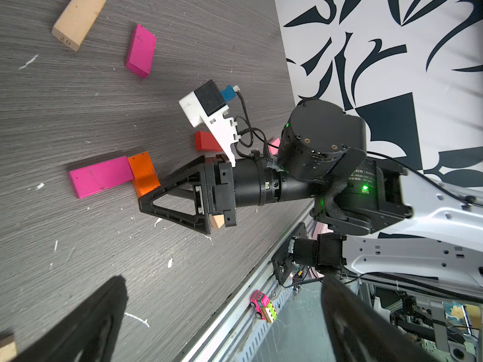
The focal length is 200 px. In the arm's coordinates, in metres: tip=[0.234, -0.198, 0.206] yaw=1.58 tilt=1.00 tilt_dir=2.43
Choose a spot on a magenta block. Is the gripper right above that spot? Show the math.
Magenta block: pixel (93, 179)
Spot straight below the gripper: (95, 250)
Offset right in the image ≈ -0.014 m
Offset up in the image ≈ 0.071 m
Image right, in the arm's axes = (cos(yaw), sin(yaw)) = (cos(1.58), sin(1.58)) = (-0.009, 1.000)
Image up, in the arm's axes = (-sin(yaw), cos(yaw)) = (-1.000, -0.009)
Move = offset right × image right + offset up × image up = -0.014 × (-0.009, 1.000) + 0.071 × (-1.000, -0.009) = (-0.071, -0.015) m
Goal = tip + move = (0.234, -0.198) + (-0.071, -0.015) = (0.163, -0.213) m
Length of the move = √((-0.071)² + (-0.015)²) = 0.073 m
Lined up (within 0.02 m)? 0.073 ≥ 0.02, so no
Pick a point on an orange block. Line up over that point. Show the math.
Orange block: pixel (145, 181)
Spot straight below the gripper: (95, 250)
Offset right in the image ≈ 0.044 m
Offset up in the image ≈ 0.076 m
Image right, in the arm's axes = (cos(yaw), sin(yaw)) = (cos(1.58), sin(1.58)) = (-0.009, 1.000)
Image up, in the arm's axes = (-sin(yaw), cos(yaw)) = (-1.000, -0.009)
Move = offset right × image right + offset up × image up = 0.044 × (-0.009, 1.000) + 0.076 × (-1.000, -0.009) = (-0.076, 0.043) m
Goal = tip + move = (0.234, -0.198) + (-0.076, 0.043) = (0.158, -0.155) m
Length of the move = √((-0.076)² + 0.043²) = 0.087 m
Lined up before moving (within 0.02 m)? 0.087 ≥ 0.02, so no
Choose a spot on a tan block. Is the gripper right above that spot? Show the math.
Tan block: pixel (73, 25)
Spot straight below the gripper: (95, 250)
Offset right in the image ≈ -0.054 m
Offset up in the image ≈ 0.221 m
Image right, in the arm's axes = (cos(yaw), sin(yaw)) = (cos(1.58), sin(1.58)) = (-0.009, 1.000)
Image up, in the arm's axes = (-sin(yaw), cos(yaw)) = (-1.000, -0.009)
Move = offset right × image right + offset up × image up = -0.054 × (-0.009, 1.000) + 0.221 × (-1.000, -0.009) = (-0.221, -0.056) m
Goal = tip + move = (0.234, -0.198) + (-0.221, -0.056) = (0.013, -0.254) m
Length of the move = √((-0.221)² + (-0.056)²) = 0.228 m
Lined up (within 0.02 m)? 0.228 ≥ 0.02, so no
